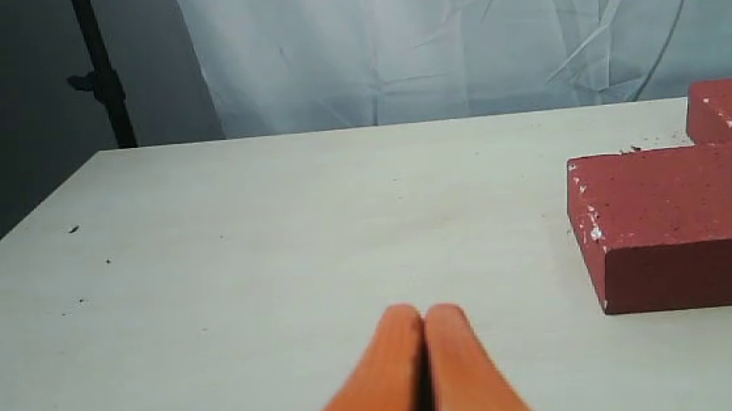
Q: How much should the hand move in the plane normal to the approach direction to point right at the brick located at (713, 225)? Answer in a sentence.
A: The sideways and vertical offset from the gripper's axis to the brick located at (713, 225) is 17.3 centimeters right and 8.5 centimeters down.
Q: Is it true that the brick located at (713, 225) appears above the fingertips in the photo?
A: Yes.
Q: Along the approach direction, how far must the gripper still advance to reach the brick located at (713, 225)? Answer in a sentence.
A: In the gripper's forward direction, the gap from the tips to the brick located at (713, 225) measures 24.8 centimeters.
